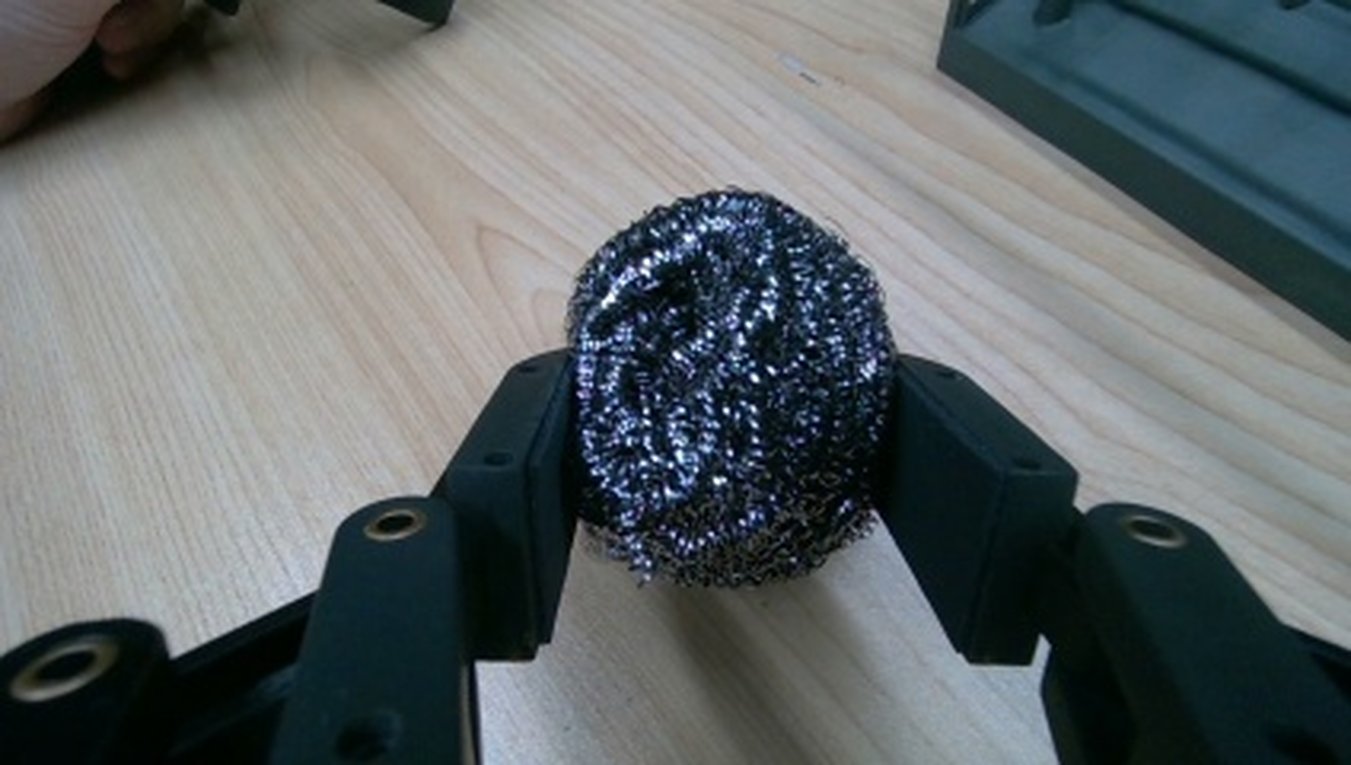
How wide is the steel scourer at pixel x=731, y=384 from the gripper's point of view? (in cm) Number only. 4.1
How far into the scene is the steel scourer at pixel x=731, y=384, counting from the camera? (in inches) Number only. 3.4
